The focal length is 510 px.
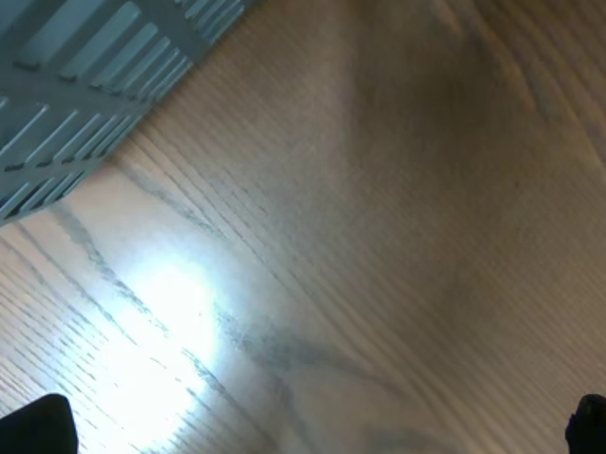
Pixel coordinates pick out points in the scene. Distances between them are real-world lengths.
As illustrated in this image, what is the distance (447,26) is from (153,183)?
192mm

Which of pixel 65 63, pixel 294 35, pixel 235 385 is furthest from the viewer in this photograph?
pixel 235 385

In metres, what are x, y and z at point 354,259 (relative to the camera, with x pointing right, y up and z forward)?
(0.031, -0.020, 0.309)

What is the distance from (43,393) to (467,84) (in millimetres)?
316

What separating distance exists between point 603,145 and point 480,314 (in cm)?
12.6

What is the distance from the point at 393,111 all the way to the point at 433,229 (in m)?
0.074

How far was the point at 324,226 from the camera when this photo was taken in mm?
306

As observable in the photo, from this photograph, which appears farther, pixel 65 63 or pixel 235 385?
pixel 235 385

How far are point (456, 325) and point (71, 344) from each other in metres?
0.236

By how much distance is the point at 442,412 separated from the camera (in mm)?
321

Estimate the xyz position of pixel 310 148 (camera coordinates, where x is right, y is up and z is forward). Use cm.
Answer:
(0.4, 4.5, 30.1)

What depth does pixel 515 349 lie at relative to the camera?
1.041 ft

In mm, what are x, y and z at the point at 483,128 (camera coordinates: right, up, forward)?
(107, 58, 301)

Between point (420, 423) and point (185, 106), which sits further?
point (420, 423)

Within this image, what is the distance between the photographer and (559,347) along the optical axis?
31.8 cm

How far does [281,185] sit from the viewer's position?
303 mm

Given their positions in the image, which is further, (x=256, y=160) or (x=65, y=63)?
(x=256, y=160)

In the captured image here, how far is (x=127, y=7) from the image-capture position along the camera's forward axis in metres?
0.141

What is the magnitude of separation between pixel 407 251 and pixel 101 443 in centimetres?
22.5

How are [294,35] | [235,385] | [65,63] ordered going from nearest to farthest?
[65,63], [294,35], [235,385]

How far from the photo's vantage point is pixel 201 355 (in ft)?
1.027

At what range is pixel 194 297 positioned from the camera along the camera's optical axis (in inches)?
12.16

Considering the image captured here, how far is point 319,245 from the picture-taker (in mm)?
307
